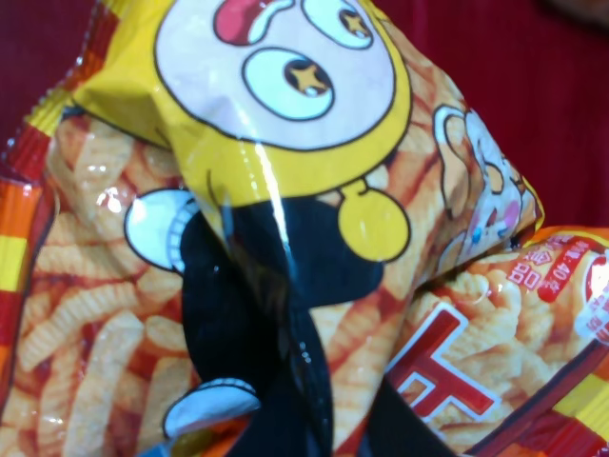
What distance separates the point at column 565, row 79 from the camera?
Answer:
27.7 centimetres.
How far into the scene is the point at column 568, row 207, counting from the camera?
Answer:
26.3 centimetres.
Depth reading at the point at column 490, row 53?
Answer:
27.3 centimetres.
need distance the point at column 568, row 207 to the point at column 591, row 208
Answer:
1.1 centimetres.
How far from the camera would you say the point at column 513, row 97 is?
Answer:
27.1 centimetres.
